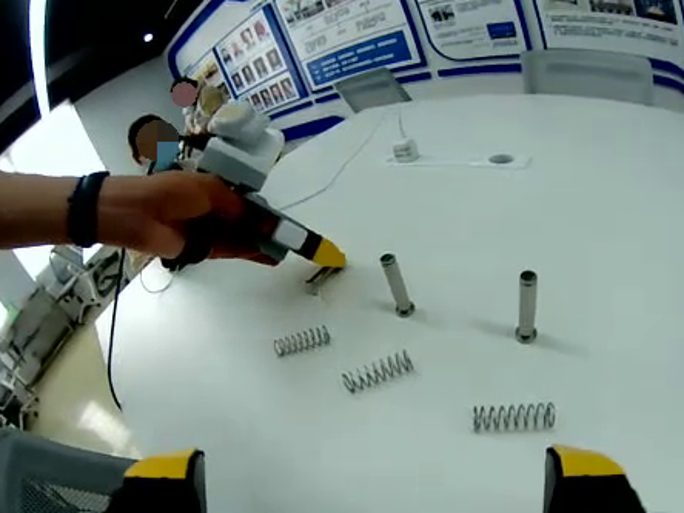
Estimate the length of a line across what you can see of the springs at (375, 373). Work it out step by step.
Physical size ≈ 5.3 cm
Opposite edges: (344, 386), (410, 360)
Size in pixels = √((410 - 344)² + (386 - 360)²) = 71 px
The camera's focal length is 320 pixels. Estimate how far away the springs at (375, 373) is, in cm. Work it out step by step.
Distance = focal length × physical size / size in pixels = 320 × 5.3 / 71 = 23.9 cm
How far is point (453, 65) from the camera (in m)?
1.73
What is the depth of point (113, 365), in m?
0.38
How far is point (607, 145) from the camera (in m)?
0.41
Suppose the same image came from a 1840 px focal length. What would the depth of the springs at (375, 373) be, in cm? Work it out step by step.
Distance = focal length × physical size / size in pixels = 1840 × 5.3 / 71 = 137.4 cm
